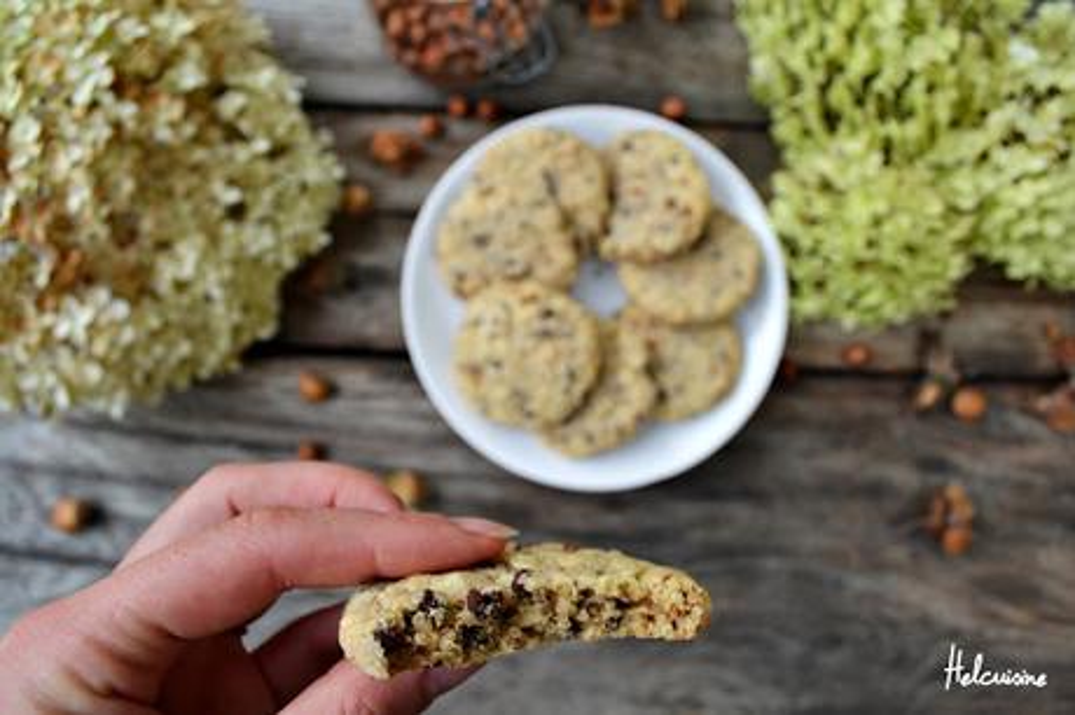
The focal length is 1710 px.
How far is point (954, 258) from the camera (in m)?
0.882
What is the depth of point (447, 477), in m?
0.938
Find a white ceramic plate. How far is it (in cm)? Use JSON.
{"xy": [604, 297], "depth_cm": 92.1}
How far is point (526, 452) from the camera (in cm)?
90.3
